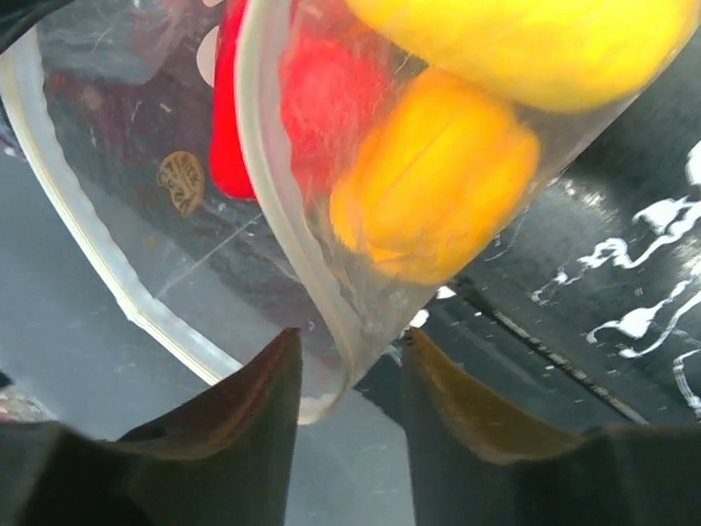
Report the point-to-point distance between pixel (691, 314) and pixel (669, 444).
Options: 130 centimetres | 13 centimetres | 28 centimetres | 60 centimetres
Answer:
28 centimetres
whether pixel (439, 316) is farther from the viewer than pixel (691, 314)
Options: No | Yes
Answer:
Yes
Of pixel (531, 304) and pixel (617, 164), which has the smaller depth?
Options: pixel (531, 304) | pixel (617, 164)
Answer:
pixel (617, 164)
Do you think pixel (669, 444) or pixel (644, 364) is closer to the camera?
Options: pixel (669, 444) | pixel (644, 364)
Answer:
pixel (669, 444)
